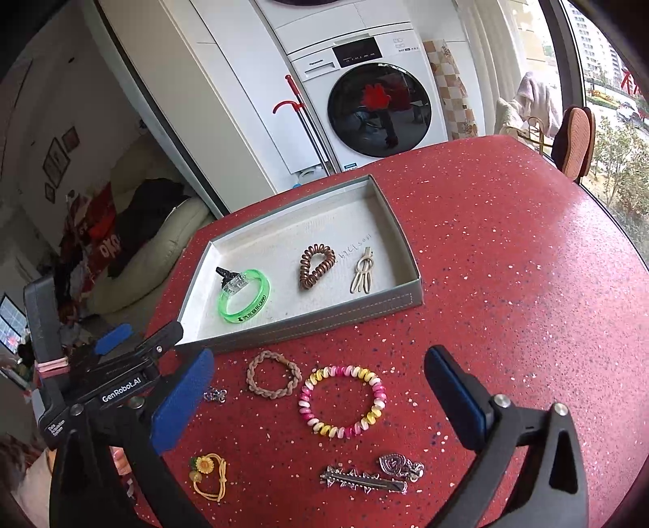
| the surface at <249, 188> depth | 102.2 centimetres |
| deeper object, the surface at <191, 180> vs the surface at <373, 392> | the surface at <191, 180> |
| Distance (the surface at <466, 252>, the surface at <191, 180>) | 116.1 centimetres |
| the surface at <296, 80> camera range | 86.4 centimetres |
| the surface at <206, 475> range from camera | 17.1 centimetres |
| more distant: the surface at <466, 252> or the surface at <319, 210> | the surface at <319, 210> |
